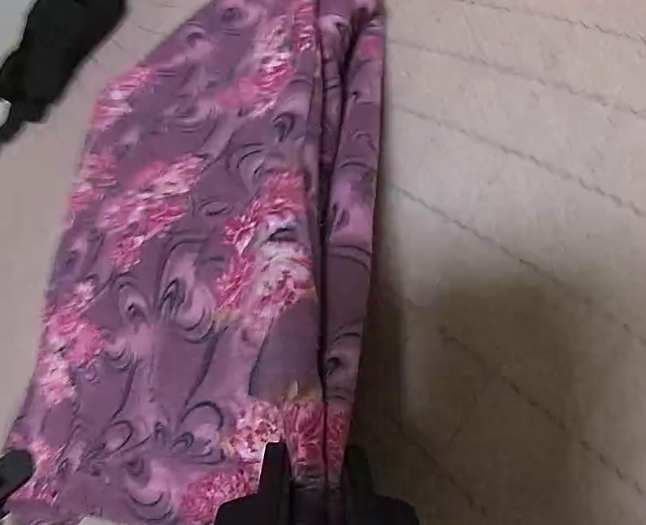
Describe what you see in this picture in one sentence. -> A folded purple cloth with pink flowers and dark swirls lies on a beige surface with stitched-looking lines, with black gripper jaws at its lower end and black objects at the left edge.
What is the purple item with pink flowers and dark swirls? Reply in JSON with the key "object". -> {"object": "folded floral fabric"}
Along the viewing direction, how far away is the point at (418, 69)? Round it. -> 18 cm
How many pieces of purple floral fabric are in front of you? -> There is one piece of purple floral fabric.
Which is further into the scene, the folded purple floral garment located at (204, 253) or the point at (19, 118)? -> the point at (19, 118)
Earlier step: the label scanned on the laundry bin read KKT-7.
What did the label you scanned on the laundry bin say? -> The label on the laundry bin said KKT-7.
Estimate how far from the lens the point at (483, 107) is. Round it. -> 15 cm
